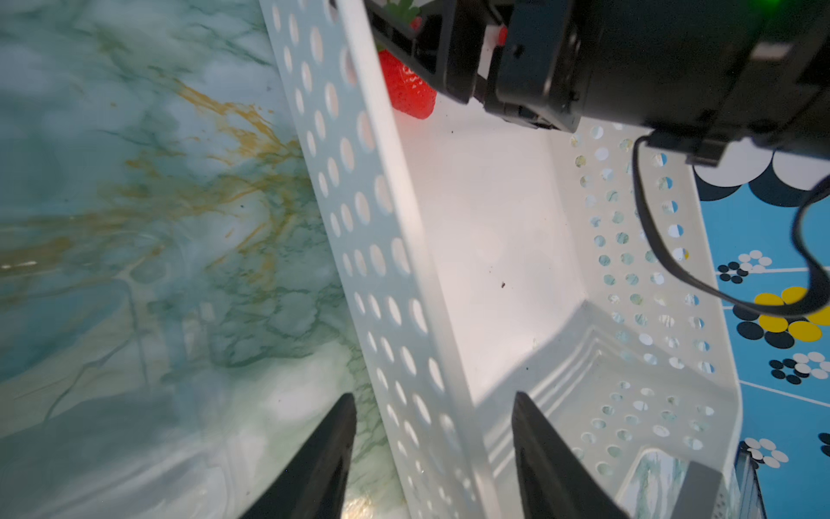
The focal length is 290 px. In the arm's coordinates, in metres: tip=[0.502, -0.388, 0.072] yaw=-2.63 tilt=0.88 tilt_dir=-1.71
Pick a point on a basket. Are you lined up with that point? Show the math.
Basket: pixel (391, 252)
Spot straight below the gripper: (421, 405)
Offset right in the image: about -0.023 m
Offset up in the image: about 0.044 m
Image right, in the arm's axes = (cos(yaw), sin(yaw)) = (cos(-2.63), sin(-2.63)) = (-0.872, -0.490)
Image up, in the arm's axes = (-sin(yaw), cos(yaw)) = (0.490, -0.872)
Move = offset right * image right + offset up * image up = -0.023 * (-0.872, -0.490) + 0.044 * (0.490, -0.872) = (0.042, -0.027) m
Target = tip + move = (0.502, -0.388) + (0.042, -0.027) = (0.544, -0.415) m
Distance to move = sqrt(0.042^2 + (-0.027)^2) = 0.050 m
Lined up (within 0.02 m)? 0.050 >= 0.02, so no
